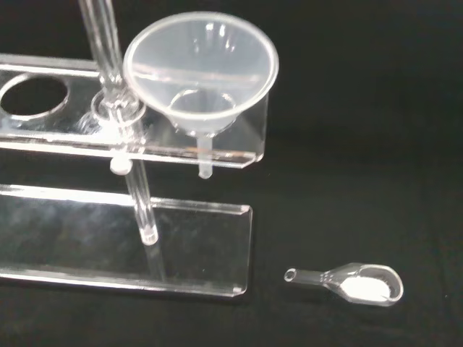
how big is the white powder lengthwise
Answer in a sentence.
The maximum extent of the white powder is roughly 4.4 cm.

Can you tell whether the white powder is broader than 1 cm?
Yes

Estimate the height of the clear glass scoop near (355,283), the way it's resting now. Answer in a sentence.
The clear glass scoop near (355,283) rises 2.1 cm from the table.

